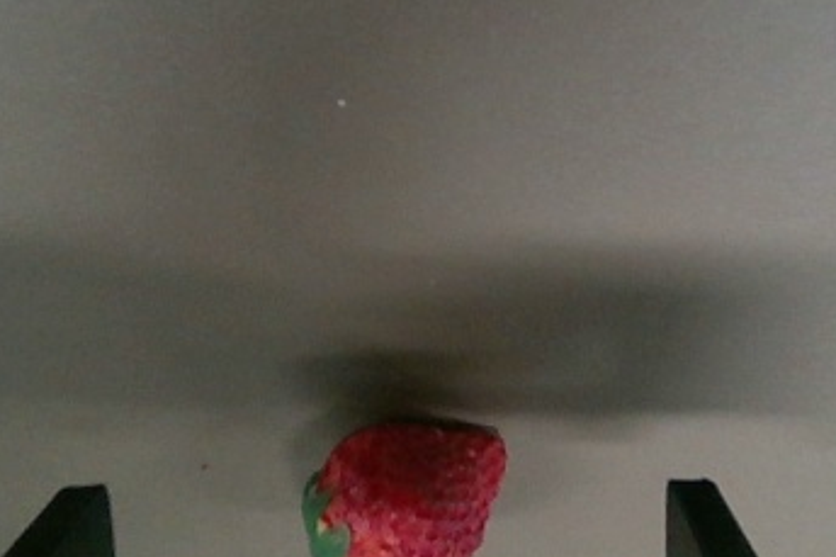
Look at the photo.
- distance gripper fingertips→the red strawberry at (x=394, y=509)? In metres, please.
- 0.004 metres.
